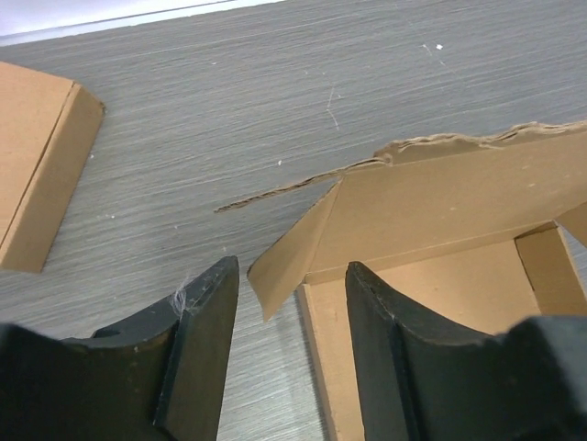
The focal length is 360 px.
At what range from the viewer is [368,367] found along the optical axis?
0.10 meters

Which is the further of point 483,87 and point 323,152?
point 483,87

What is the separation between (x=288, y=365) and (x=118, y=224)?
0.23 meters

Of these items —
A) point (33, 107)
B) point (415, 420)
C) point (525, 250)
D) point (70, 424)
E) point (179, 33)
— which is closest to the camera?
point (70, 424)

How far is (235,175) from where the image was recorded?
0.39 meters

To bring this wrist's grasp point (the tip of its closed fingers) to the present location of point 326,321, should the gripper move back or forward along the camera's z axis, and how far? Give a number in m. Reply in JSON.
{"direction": "forward", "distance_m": 0.217}

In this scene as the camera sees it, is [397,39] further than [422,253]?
Yes

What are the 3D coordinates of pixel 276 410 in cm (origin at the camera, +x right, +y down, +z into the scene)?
(-1.7, 18.1, 34.4)

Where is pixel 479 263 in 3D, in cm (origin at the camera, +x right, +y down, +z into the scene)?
(20.5, 4.5, 39.4)

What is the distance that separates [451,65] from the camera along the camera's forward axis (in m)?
0.45

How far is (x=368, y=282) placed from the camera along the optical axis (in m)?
0.12

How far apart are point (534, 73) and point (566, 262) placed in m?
0.26

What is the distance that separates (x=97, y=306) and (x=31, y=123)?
180 millimetres

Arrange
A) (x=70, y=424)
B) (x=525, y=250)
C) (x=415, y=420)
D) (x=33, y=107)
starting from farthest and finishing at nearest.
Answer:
(x=525, y=250)
(x=33, y=107)
(x=415, y=420)
(x=70, y=424)

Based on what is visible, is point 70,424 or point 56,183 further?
point 56,183

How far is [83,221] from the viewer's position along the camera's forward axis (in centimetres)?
36.8

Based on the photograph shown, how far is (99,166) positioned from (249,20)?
25.0 cm

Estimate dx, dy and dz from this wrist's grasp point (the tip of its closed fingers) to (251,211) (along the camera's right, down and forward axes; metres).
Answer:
(-0.043, -0.028, 0.237)

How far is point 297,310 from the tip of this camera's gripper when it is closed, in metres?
0.23

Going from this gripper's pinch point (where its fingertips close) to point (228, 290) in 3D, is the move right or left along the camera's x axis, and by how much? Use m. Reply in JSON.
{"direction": "left", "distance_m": 0.021}

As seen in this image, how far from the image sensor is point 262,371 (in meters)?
0.35

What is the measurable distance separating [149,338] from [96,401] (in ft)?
0.06

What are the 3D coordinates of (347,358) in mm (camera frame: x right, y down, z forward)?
(53, 137, 360)

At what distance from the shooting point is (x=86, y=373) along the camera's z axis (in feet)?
0.16

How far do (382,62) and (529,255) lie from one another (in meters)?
0.28

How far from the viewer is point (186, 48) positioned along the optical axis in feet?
1.39

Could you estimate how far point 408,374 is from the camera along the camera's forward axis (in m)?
0.07
